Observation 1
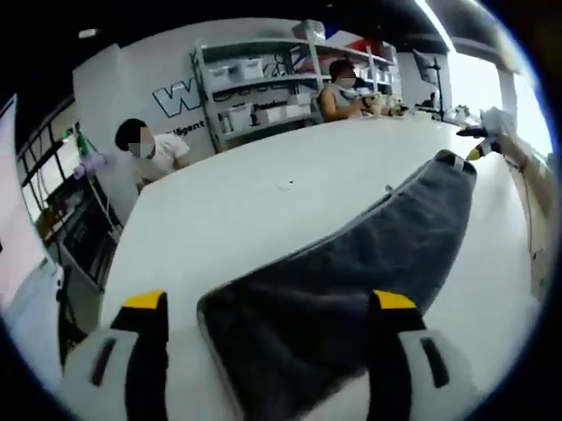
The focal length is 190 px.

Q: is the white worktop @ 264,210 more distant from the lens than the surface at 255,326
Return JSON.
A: {"estimate": true}
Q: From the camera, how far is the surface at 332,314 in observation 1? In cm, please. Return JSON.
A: {"estimate_cm": 14.2}
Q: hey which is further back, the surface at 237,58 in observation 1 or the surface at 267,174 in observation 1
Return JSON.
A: {"estimate": "surface at 237,58 in observation 1"}
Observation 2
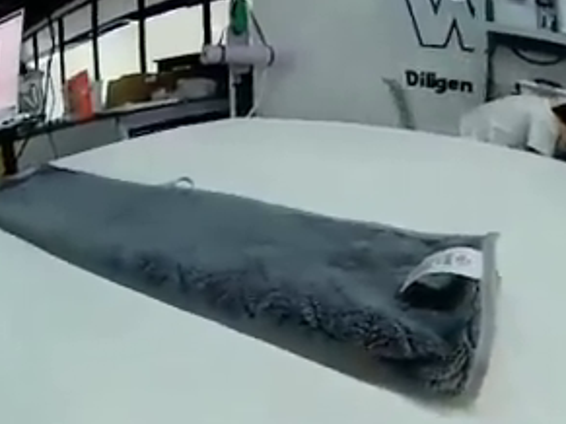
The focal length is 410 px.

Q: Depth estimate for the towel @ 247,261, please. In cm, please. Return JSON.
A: {"estimate_cm": 25.4}
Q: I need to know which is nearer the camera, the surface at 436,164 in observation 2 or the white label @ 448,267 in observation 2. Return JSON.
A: {"estimate": "white label @ 448,267 in observation 2"}
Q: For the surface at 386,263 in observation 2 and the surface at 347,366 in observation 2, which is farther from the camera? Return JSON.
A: {"estimate": "surface at 386,263 in observation 2"}
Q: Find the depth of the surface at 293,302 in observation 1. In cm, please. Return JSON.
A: {"estimate_cm": 16.0}
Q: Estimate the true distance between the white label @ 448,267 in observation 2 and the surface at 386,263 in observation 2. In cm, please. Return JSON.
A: {"estimate_cm": 6.8}
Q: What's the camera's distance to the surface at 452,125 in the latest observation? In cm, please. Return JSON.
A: {"estimate_cm": 255.5}
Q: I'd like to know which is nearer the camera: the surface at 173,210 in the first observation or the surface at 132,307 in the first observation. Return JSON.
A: {"estimate": "surface at 132,307 in the first observation"}
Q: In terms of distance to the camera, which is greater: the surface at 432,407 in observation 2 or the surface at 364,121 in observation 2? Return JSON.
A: {"estimate": "surface at 364,121 in observation 2"}
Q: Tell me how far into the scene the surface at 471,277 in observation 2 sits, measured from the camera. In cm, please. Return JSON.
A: {"estimate_cm": 19.7}
